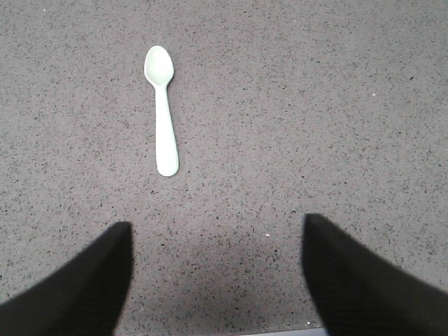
the spoon at (162, 113) L/R:
left
the spoon at (162, 113) range from camera (meters):
0.363
